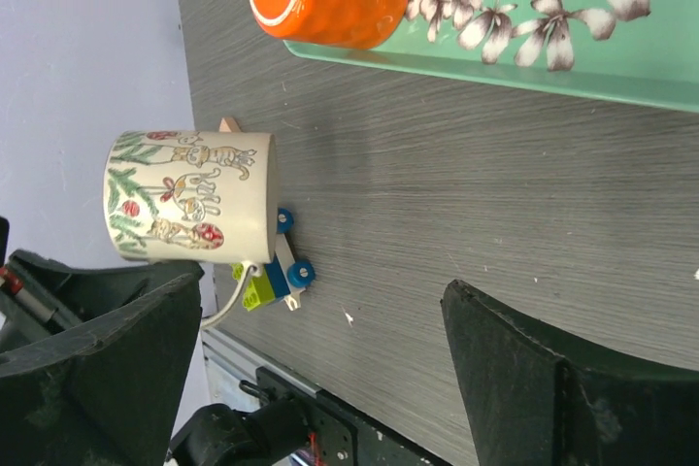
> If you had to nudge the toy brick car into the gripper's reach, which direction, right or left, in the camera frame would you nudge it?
Right
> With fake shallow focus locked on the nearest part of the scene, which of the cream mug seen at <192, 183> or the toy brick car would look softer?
The toy brick car
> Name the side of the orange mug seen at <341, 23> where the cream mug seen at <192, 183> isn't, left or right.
Right
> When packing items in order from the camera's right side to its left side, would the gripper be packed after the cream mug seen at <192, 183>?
No
